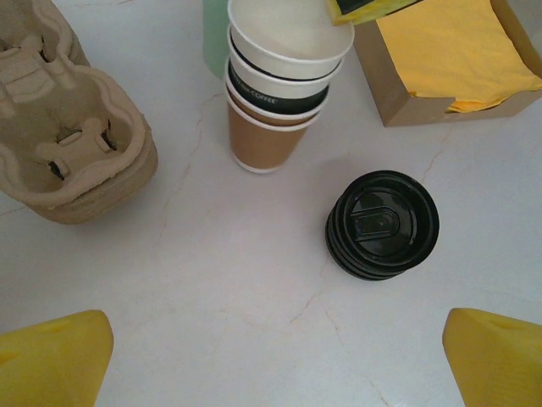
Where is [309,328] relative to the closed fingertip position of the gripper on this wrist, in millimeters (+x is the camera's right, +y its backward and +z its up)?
(33, -213, -81)

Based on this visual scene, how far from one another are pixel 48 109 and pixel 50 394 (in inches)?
10.04

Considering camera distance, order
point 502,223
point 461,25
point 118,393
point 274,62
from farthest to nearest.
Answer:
point 461,25
point 502,223
point 118,393
point 274,62

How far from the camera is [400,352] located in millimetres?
313

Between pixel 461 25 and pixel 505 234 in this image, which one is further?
pixel 461 25

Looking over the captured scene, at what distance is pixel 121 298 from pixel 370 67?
0.379 m

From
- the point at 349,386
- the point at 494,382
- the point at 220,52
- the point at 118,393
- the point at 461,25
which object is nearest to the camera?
the point at 494,382

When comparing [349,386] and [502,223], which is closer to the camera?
[349,386]

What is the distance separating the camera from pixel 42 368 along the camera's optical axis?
68 millimetres

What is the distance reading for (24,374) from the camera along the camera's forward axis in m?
0.064

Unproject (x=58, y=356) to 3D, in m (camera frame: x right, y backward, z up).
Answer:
(-0.047, -0.073, -0.034)

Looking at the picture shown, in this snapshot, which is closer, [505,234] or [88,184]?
[88,184]

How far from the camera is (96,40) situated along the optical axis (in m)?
0.377

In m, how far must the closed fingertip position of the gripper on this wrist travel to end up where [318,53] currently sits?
0.186

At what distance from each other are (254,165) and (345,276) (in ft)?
0.466

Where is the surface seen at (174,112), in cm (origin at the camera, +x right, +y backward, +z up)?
(-10.6, -36.2, 9.8)

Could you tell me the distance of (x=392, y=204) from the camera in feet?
1.011

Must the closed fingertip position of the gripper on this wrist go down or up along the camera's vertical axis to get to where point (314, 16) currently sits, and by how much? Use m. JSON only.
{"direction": "up", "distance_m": 0.165}

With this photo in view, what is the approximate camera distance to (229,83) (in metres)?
0.255

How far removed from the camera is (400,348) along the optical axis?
1.030ft

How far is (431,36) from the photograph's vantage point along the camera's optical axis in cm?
42.1

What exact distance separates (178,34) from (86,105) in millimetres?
179

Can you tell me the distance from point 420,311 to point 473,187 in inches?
6.71

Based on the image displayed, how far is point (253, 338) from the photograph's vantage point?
29.5cm

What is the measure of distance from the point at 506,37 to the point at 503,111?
0.104 meters

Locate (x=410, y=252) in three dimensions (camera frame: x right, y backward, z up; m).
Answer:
(0.121, -0.289, -0.043)

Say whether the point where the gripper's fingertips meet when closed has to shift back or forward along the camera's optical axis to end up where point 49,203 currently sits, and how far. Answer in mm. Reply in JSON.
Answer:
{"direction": "forward", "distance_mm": 128}
